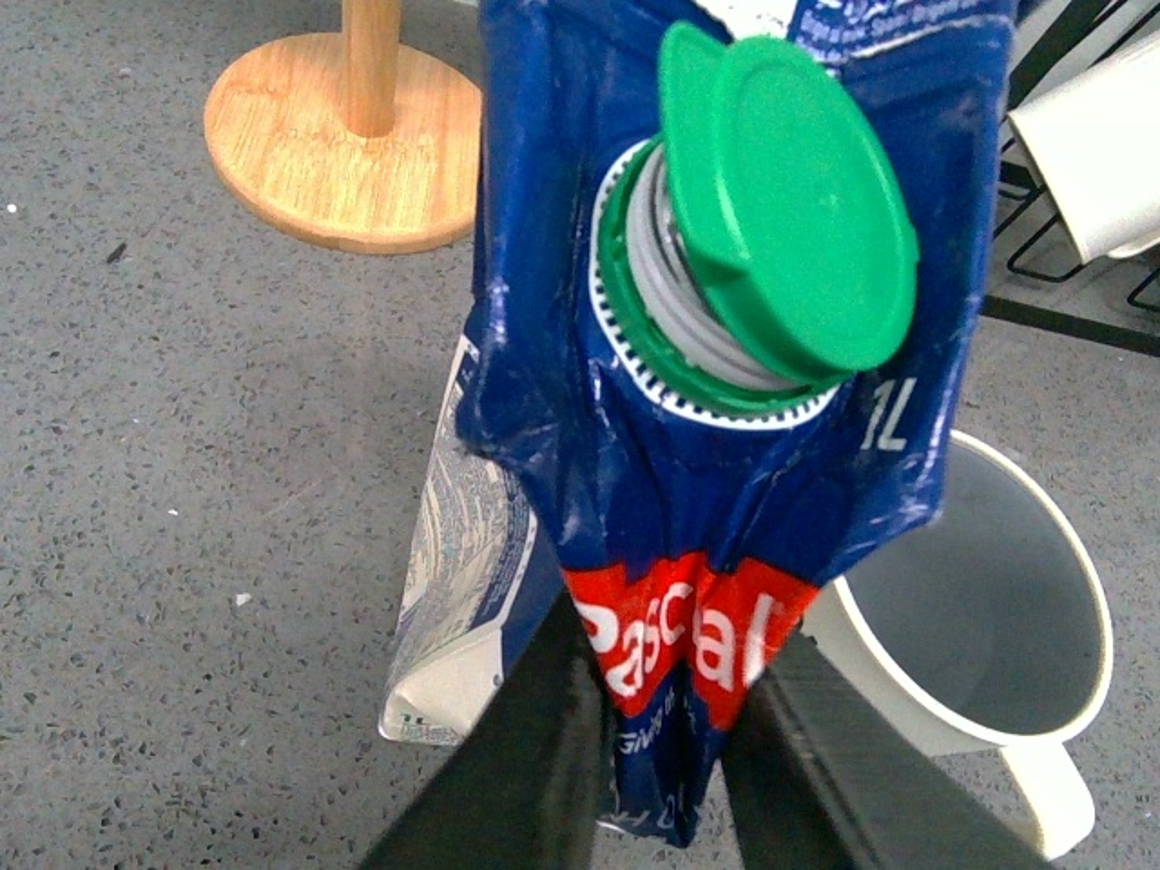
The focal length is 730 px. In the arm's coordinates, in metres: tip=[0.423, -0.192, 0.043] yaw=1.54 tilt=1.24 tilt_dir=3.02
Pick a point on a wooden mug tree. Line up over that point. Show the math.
Wooden mug tree: at (345, 135)
Going straight down, the gripper lands at: (653, 578)
Gap right in the picture: about -0.092 m
Gap up in the picture: about 0.251 m
Picture right, in the arm's axes = (cos(yaw), sin(yaw)) = (cos(1.54), sin(1.54)) = (0.031, 1.000)
Picture up, in the arm's axes = (-sin(yaw), cos(yaw)) = (-1.000, 0.031)
Move = gap right * picture right + gap up * picture up = -0.092 * (0.031, 1.000) + 0.251 * (-1.000, 0.031) = (-0.254, -0.084) m
Target = tip + move = (0.423, -0.192) + (-0.254, -0.084) = (0.169, -0.276) m
Length of the move = sqrt((-0.254)^2 + (-0.084)^2) = 0.268 m
Lined up before the move (within 0.02 m)? 0.268 >= 0.02, so no
